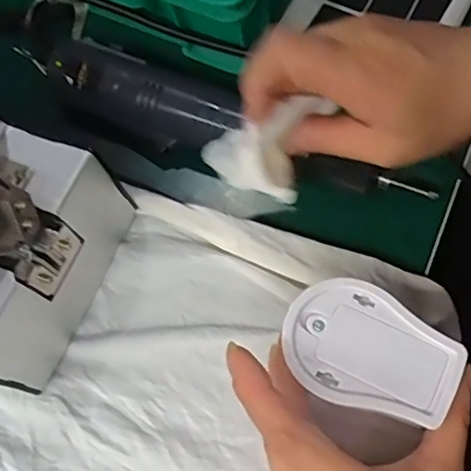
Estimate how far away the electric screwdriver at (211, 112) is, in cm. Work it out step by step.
Opposite edges: (50, 56), (438, 198)
Real size parallel to the image plane: about 26.9 cm
Size in the image = sqrt((438 - 50)^2 + (198 - 56)^2) = 413 px
Focal length: about 590 px
Distance = focal length * real size / size in the image = 590 * 26.9 / 413 = 38.4 cm
